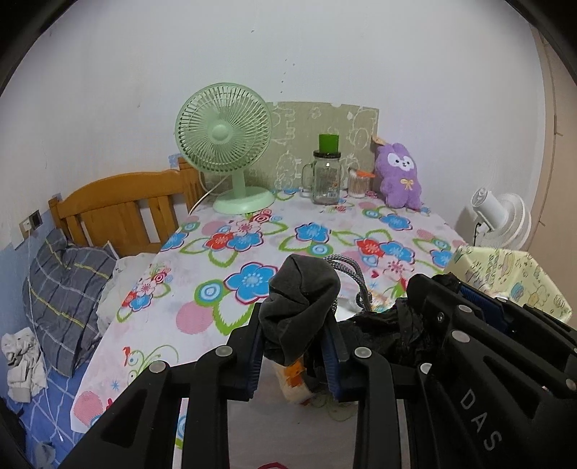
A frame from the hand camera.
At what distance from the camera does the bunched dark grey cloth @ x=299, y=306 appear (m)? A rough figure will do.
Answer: 0.10 metres.
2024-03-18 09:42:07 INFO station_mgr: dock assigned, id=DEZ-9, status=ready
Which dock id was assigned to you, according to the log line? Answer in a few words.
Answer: Dock id DEZ-9
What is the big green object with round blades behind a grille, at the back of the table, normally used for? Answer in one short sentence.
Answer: It is a fan, used to blow air and keep people cool.
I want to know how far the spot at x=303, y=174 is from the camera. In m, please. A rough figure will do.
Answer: 0.66 metres.
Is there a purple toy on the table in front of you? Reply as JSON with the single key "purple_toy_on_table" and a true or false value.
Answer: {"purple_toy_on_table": true}
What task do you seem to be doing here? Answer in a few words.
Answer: Handling items on a table
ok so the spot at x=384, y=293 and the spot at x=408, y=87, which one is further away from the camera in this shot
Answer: The spot at x=408, y=87.
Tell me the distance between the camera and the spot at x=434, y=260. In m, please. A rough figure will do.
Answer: 0.36 metres.
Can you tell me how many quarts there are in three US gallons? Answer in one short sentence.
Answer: There are 12 quarts in three US gallons.
